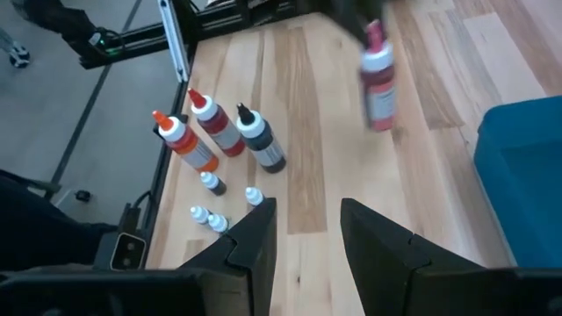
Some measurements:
**Question:** If I exchange the positions of the red squeeze bottle seen at (378, 58) and the orange bottle seen at (184, 141), which way does the orange bottle seen at (184, 141) travel in this photo, right or left?
Options: right | left
**Answer:** right

**Question:** To correct an aim that landed on the red squeeze bottle seen at (378, 58) when the orange bottle seen at (184, 141) was the target, which way in the image should it move, right or left?
Options: right | left
**Answer:** left

